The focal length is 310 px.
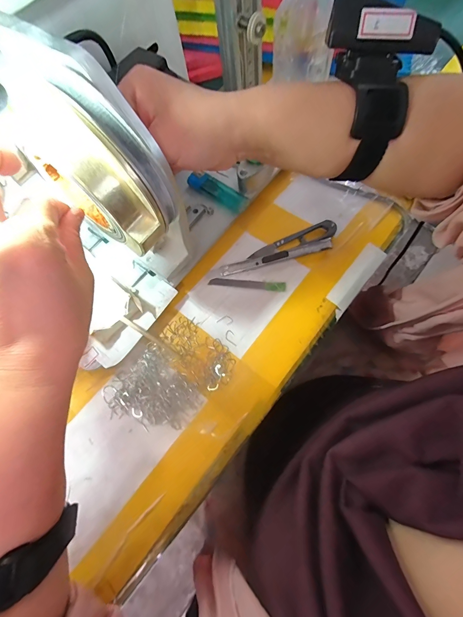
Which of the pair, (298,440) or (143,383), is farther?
(298,440)

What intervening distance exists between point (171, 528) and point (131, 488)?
0.156 ft

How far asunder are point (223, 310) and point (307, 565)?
0.701 ft

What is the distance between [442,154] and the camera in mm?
224

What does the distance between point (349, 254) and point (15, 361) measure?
314 mm

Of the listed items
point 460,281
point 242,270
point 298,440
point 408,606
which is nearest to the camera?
point 408,606

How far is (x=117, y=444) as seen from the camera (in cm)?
28.8

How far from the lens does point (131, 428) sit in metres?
0.29

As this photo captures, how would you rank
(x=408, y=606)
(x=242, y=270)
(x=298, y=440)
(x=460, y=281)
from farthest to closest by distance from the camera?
1. (x=298, y=440)
2. (x=242, y=270)
3. (x=460, y=281)
4. (x=408, y=606)

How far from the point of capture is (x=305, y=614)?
0.17 m

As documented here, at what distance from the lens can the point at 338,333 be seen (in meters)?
0.51

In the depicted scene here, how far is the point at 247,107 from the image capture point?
208 mm

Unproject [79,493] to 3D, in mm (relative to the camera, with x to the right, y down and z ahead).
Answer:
(-135, 164, 273)

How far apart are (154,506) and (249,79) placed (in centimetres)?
42.2

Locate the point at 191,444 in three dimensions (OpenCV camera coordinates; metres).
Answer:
(-0.036, 0.125, 0.282)

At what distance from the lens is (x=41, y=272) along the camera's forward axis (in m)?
0.15

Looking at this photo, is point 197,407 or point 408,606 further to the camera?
point 197,407

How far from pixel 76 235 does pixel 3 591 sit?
0.19 metres

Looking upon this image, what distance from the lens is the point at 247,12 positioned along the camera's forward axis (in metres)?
0.27

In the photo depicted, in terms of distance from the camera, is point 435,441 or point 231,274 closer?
point 435,441

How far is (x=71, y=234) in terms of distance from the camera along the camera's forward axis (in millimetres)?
190

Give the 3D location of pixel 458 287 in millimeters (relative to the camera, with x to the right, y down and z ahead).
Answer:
(196, -18, 266)

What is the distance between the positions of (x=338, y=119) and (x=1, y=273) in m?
0.23
